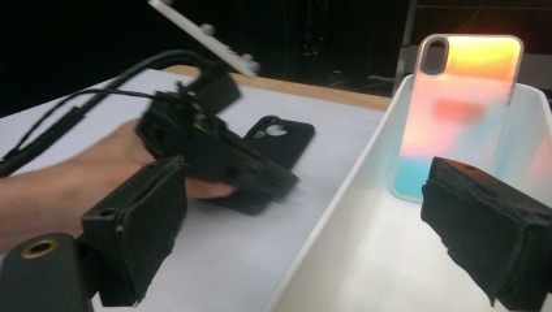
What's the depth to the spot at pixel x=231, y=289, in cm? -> It's 19.9cm away.
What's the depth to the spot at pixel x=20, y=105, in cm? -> It's 96.7cm away.
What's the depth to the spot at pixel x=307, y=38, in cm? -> It's 186.5cm away.
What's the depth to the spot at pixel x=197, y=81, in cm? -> It's 19.8cm away.
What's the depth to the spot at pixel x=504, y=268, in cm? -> It's 6.5cm away.
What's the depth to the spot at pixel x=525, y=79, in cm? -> It's 131.9cm away.
